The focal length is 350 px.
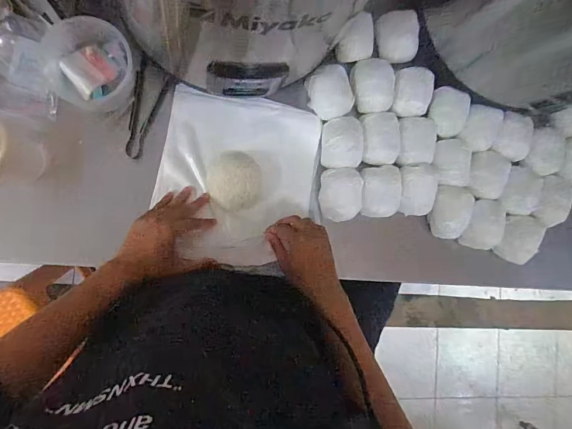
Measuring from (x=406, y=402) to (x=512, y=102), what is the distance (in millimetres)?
1421

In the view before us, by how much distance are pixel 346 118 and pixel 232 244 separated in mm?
288

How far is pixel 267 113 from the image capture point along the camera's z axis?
0.59 m

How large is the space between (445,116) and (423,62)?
104mm

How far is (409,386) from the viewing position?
161.7 cm

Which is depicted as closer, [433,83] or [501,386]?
[433,83]

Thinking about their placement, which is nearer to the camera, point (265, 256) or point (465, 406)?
point (265, 256)

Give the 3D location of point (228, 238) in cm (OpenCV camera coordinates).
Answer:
(-9.5, 3.7, 56.8)

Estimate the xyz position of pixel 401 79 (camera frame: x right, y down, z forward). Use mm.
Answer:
(200, -237, 620)

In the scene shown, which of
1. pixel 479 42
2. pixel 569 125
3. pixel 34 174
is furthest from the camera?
pixel 569 125

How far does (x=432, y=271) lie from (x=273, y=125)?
434 millimetres

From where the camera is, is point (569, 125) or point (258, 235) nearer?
point (258, 235)

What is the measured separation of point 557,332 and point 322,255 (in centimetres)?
160.8

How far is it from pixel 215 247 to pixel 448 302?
1329 mm

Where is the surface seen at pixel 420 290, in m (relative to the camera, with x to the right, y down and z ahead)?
(0.567, 0.319, 1.561)

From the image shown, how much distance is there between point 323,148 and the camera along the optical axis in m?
0.60

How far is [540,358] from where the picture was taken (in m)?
1.64

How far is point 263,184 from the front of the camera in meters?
0.60

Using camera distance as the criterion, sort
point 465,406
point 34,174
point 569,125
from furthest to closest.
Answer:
1. point 465,406
2. point 569,125
3. point 34,174

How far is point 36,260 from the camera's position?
539 mm

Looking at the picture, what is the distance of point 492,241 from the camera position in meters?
0.68

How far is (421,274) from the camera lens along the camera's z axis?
0.75 m

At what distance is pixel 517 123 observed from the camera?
66.4cm
